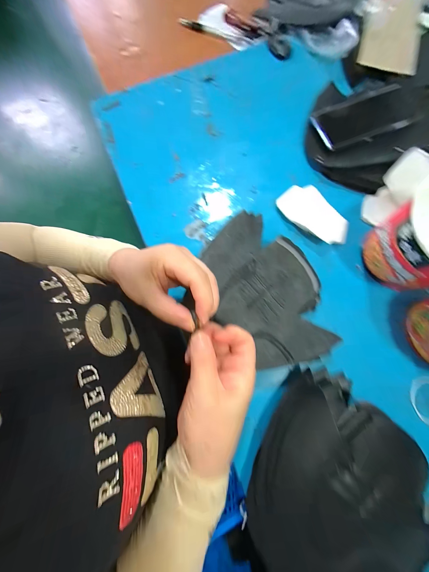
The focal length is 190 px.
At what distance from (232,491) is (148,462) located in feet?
2.459

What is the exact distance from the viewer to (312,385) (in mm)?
245

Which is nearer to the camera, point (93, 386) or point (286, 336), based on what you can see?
point (93, 386)

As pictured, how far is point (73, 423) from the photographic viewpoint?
15.0 centimetres

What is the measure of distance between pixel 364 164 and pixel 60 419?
0.456m

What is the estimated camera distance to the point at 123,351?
20.1 cm

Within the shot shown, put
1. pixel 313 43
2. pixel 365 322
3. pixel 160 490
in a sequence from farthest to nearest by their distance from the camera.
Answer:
pixel 313 43 → pixel 365 322 → pixel 160 490

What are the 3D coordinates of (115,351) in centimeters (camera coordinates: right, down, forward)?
(-9.5, 6.3, 19.6)

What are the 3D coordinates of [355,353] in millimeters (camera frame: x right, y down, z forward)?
(222, 104, 302)

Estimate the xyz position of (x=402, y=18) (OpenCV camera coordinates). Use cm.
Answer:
(31.5, -44.7, 29.6)

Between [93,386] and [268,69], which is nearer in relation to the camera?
[93,386]

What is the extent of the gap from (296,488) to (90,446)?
0.239m

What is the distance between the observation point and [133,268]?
0.196 metres

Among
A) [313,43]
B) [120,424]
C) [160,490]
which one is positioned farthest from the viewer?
[313,43]

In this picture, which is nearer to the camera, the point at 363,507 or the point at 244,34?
the point at 363,507

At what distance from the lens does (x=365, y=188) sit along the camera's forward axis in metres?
0.292

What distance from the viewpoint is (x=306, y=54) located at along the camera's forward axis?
33.7 cm

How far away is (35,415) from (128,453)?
73 mm

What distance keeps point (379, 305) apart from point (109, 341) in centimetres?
36.7

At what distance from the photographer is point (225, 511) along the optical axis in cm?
66.0

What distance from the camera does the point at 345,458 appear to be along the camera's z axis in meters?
0.219

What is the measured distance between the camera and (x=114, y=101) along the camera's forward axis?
356mm

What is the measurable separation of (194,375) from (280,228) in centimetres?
24.4
